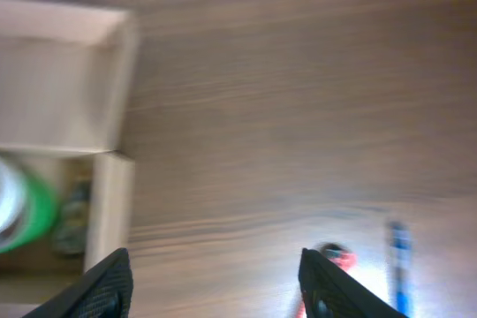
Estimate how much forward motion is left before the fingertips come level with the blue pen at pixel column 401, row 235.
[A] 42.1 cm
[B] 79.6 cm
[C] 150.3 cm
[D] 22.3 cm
D
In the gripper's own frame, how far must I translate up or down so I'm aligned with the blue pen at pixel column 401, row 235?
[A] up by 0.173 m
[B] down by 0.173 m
B
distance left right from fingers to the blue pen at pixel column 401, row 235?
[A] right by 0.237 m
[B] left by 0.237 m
A
